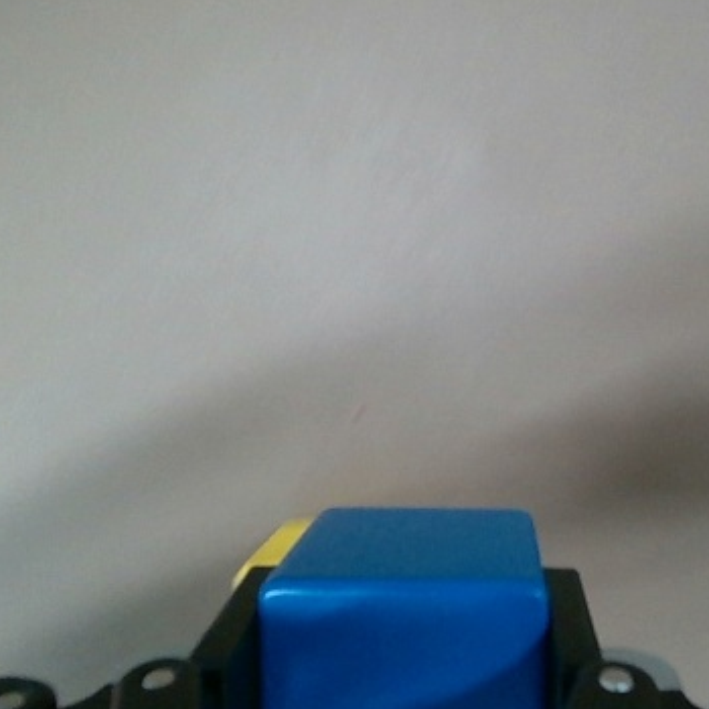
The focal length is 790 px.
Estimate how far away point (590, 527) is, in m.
0.332
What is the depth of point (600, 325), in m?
0.318
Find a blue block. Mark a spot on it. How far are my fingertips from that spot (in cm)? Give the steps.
Where the fingertips would meet: at (417, 612), depth ≈ 16.4 cm
Blue block: at (406, 659), depth ≈ 13.0 cm
Forward = object depth - fingertip depth = 13.0 - 16.4 = -3.4 cm
Right of the fingertips ≈ 0.0 cm
Down from the fingertips ≈ -0.5 cm
Total distance = sqrt(forward^2 + right^2 + down^2) = sqrt((-3.4)^2 + 0.0^2 + (-0.5)^2) = 3.4 cm
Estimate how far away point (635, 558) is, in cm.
33.1
